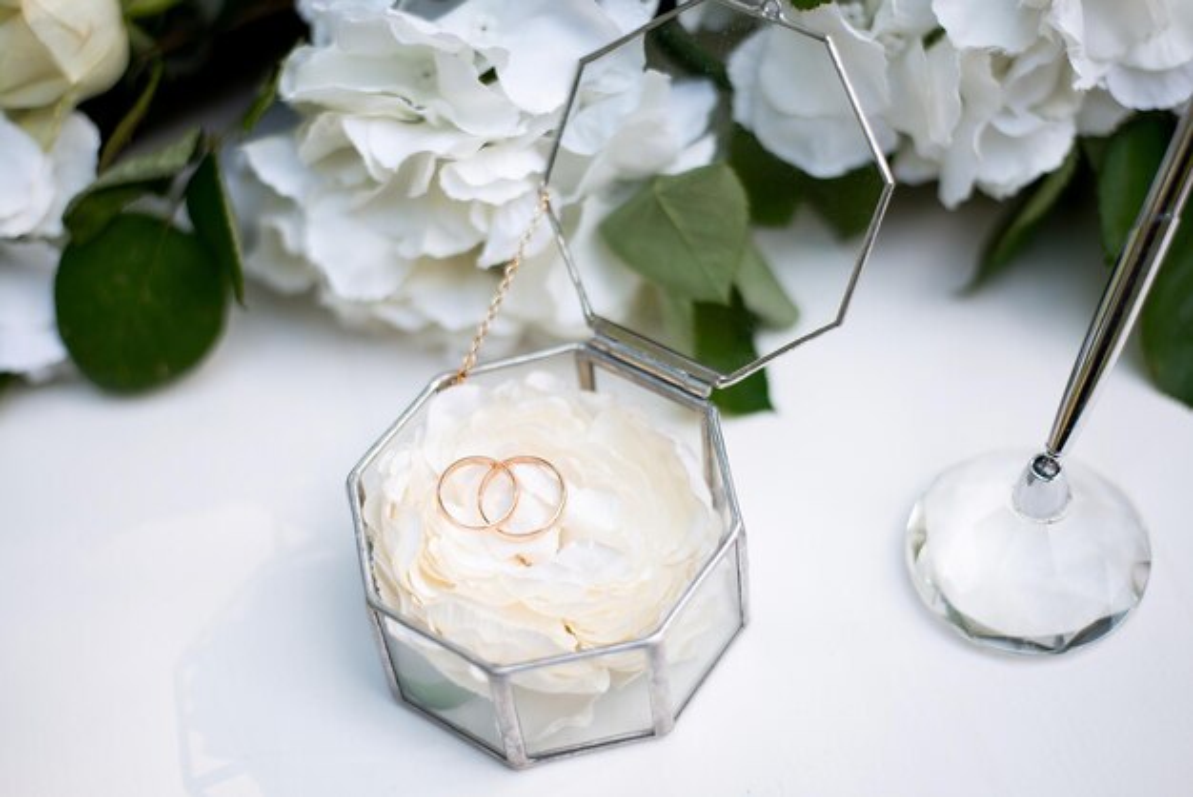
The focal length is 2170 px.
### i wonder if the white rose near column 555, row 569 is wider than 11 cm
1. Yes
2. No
2

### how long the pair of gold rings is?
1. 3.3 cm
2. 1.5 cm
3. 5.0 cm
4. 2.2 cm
1

